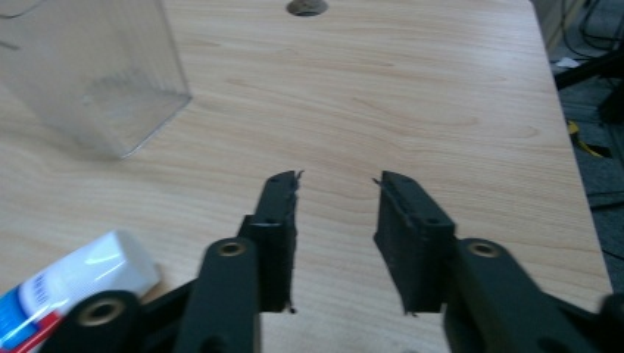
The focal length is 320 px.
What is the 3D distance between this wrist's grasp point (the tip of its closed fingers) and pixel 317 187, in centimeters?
9.8

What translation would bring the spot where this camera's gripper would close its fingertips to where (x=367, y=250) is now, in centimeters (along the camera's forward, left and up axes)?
(6.9, -2.3, -3.6)

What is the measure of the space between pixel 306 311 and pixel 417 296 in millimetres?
99

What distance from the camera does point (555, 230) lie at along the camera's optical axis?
185 millimetres

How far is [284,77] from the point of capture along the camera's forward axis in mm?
289

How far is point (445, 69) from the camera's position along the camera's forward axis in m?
0.287

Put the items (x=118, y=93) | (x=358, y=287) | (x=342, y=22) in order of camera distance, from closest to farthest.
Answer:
(x=358, y=287) < (x=118, y=93) < (x=342, y=22)

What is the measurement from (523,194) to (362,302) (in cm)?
12.5

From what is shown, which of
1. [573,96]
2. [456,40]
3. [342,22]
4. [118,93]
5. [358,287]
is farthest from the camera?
[573,96]

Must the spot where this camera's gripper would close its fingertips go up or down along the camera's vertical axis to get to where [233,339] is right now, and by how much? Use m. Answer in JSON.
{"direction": "down", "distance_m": 0.018}

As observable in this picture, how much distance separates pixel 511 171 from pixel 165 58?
25.6cm

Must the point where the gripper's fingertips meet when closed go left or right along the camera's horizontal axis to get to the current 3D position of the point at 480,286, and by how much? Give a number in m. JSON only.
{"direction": "right", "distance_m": 0.022}

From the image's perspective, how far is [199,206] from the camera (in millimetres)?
205

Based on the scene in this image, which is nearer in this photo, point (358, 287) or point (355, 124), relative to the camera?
point (358, 287)

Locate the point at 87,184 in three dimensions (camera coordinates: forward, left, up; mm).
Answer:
(220, 155, -6)

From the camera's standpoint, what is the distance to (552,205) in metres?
0.195

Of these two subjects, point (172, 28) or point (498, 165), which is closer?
point (498, 165)

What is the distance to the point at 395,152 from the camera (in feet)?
0.746

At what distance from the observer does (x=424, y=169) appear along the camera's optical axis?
21.6cm

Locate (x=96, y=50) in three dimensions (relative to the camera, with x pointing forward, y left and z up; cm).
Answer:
(18.7, 12.6, 7.4)

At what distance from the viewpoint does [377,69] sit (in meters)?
0.291

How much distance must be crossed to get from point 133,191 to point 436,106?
0.234 meters

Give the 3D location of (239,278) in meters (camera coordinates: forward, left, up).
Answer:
(0.061, 0.014, -0.020)

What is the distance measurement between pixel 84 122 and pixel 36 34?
6.6cm

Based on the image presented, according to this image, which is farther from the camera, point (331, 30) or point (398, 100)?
point (331, 30)

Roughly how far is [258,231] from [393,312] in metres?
0.115

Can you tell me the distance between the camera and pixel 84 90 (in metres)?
0.189
